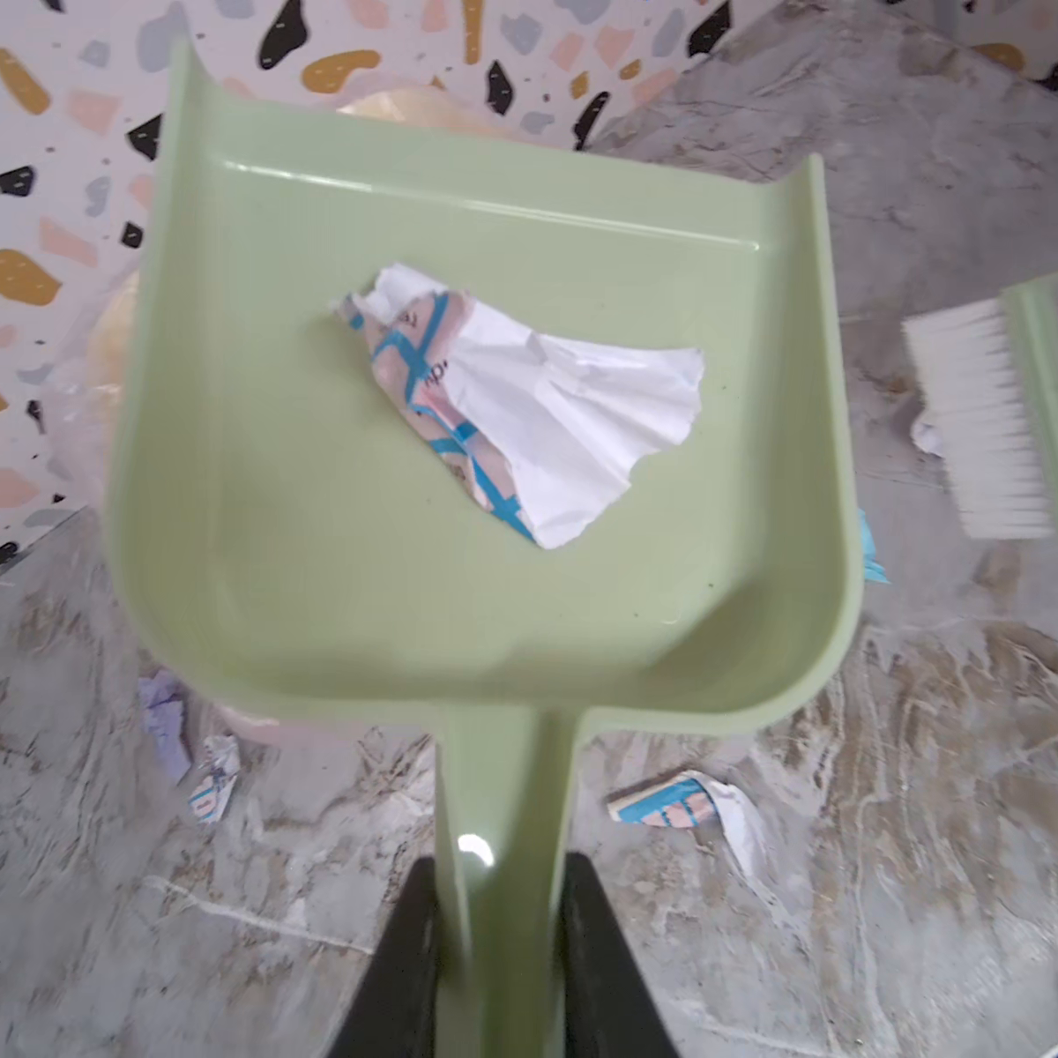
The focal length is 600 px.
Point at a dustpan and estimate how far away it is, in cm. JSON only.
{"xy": [320, 582], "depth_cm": 11.3}
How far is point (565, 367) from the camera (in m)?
0.120
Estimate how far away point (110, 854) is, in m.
0.477
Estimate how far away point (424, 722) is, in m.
0.088
